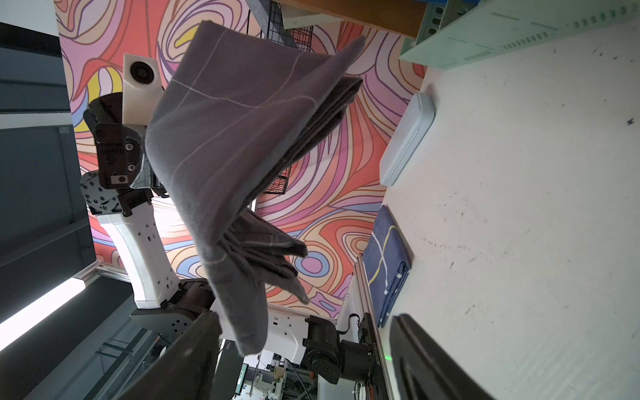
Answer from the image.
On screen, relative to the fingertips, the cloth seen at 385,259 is higher.
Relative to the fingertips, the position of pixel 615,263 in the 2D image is higher.
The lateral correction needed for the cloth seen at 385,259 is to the right.
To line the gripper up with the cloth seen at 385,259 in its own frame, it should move 6.2 in right and 9.1 in down.
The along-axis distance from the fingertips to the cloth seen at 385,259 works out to 12.3 in.
